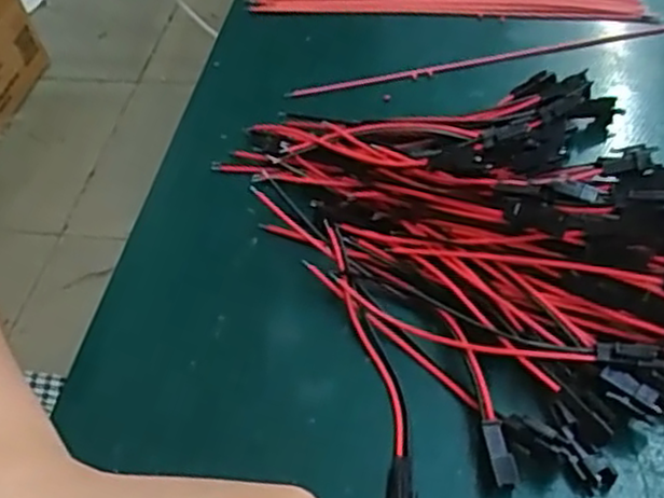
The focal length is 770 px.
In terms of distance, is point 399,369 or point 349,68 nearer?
point 399,369

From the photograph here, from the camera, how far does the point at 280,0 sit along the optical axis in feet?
1.217

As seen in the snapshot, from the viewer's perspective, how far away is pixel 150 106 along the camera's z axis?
150.5 centimetres

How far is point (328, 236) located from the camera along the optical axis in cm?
25.7

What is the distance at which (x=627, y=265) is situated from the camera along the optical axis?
8.72 inches

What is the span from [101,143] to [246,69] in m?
1.131

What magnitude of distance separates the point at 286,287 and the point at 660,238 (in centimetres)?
11.7

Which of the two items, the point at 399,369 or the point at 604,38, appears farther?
the point at 604,38

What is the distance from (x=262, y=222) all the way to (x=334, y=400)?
0.077 metres

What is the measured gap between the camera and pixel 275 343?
0.246 m

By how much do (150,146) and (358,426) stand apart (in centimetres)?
135.4

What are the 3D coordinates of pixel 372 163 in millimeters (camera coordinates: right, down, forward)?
(14, -30, 272)

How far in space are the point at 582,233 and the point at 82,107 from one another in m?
1.403

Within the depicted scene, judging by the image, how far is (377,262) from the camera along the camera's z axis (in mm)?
257

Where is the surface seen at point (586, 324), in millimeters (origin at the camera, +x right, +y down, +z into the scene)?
(76, 23, 229)

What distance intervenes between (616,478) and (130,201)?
47.88 inches

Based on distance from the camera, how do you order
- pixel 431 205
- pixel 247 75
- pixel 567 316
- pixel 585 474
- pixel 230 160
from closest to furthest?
pixel 585 474, pixel 567 316, pixel 431 205, pixel 230 160, pixel 247 75

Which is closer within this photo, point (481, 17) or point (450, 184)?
point (450, 184)

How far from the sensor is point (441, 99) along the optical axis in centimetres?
31.3

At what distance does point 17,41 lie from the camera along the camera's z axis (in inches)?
57.02

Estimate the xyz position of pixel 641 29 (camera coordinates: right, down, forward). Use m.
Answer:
(0.135, -0.095, 0.337)

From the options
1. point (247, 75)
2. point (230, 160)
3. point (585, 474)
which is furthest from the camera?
point (247, 75)

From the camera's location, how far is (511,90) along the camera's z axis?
312mm
